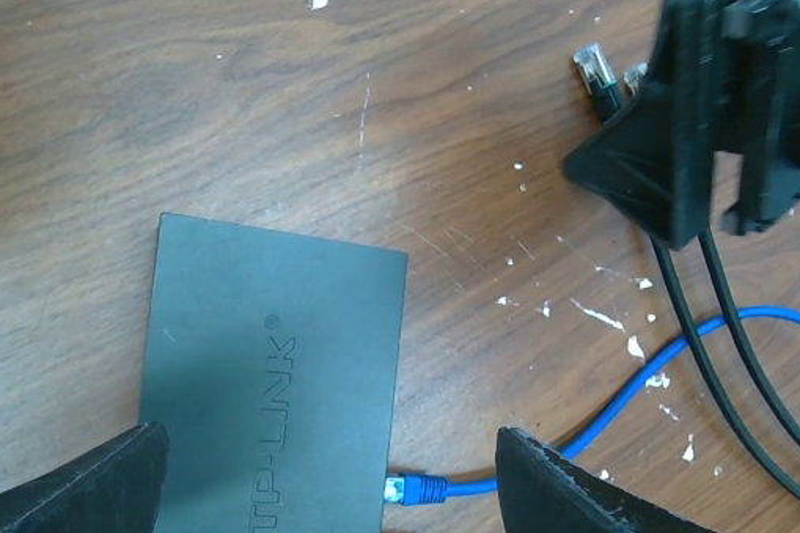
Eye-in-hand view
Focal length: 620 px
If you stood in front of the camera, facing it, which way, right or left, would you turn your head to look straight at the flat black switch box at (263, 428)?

right

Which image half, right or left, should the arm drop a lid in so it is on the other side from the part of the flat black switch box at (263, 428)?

right

